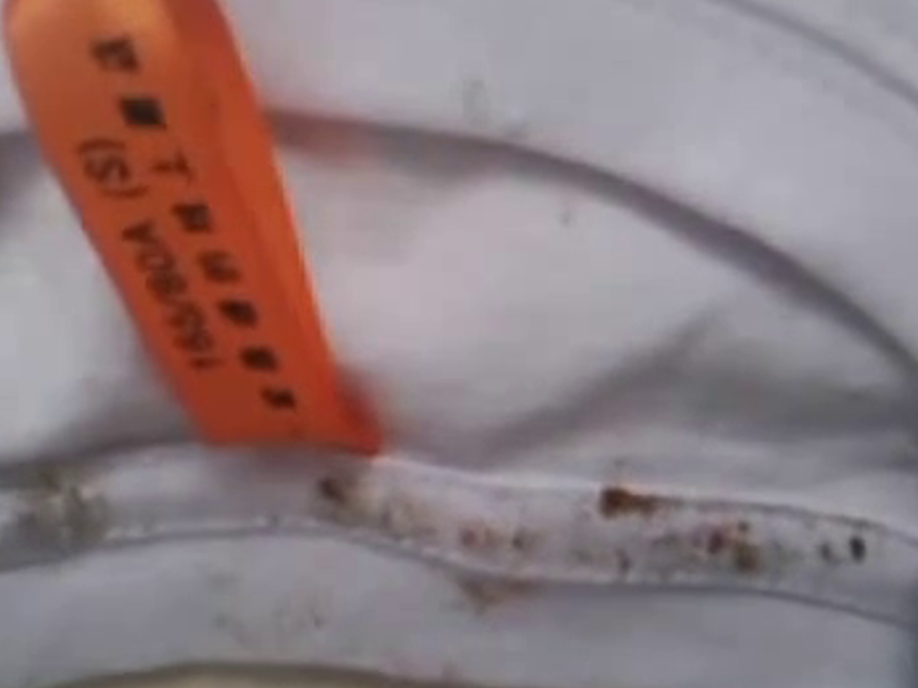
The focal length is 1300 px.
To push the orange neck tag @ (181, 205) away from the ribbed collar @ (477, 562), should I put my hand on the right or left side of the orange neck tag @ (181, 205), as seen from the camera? right
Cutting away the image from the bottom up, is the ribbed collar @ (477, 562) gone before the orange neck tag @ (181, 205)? yes
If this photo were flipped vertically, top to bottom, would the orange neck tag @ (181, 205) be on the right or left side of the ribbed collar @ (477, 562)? left
